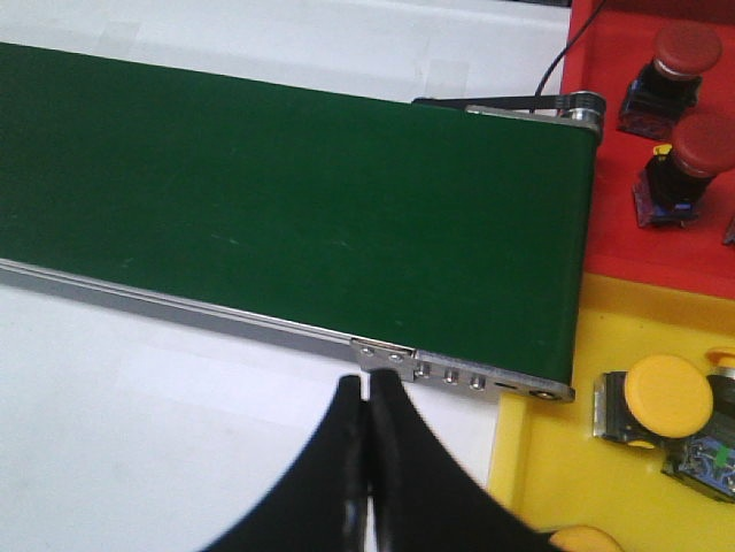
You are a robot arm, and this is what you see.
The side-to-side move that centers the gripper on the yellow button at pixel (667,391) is 13.6 centimetres right.
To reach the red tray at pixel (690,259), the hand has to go right.
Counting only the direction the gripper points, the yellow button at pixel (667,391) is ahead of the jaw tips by 12.0 centimetres.
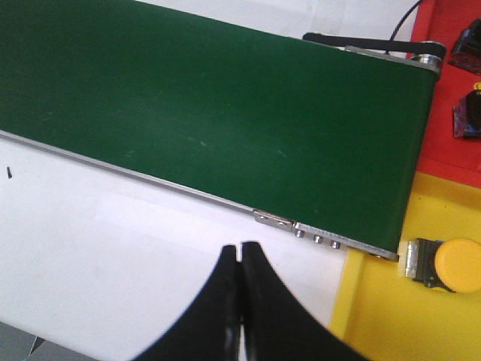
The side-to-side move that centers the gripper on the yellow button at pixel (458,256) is 15.0 centimetres right.
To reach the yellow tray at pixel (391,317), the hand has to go right.
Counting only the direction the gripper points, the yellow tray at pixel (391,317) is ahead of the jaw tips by 15.6 centimetres.
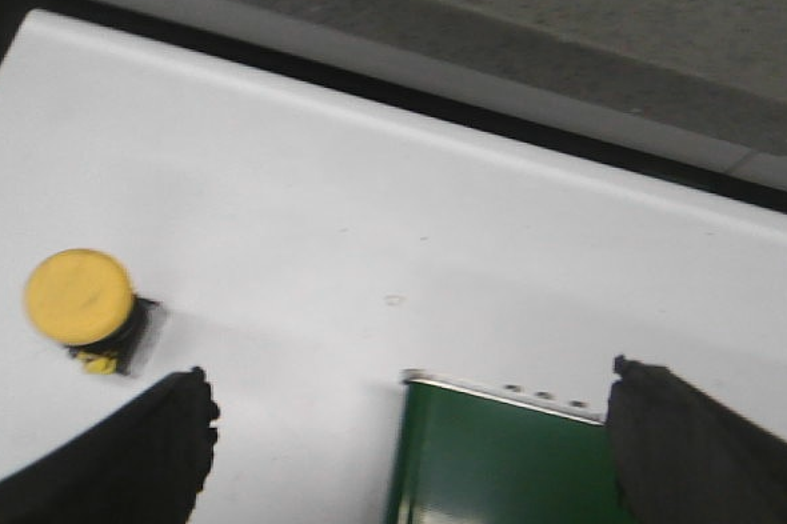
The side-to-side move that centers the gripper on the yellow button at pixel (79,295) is 12.2 centimetres left.
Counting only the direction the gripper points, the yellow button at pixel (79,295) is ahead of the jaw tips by 13.2 centimetres.
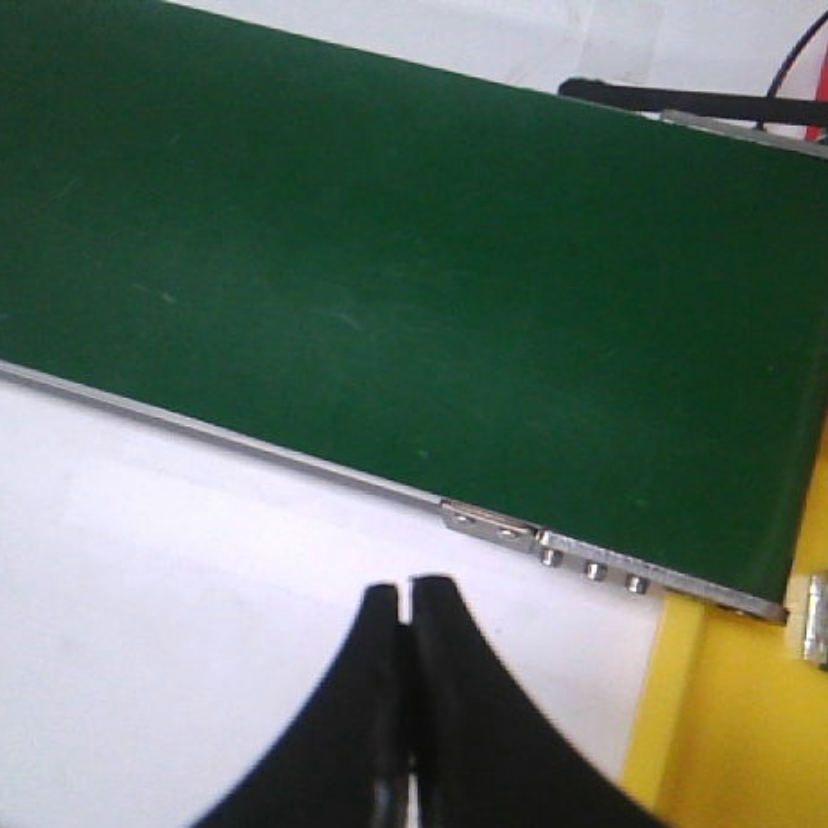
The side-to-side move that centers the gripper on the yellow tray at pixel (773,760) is 13.1 centimetres right.
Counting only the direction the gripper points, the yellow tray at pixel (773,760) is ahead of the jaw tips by 15.5 centimetres.
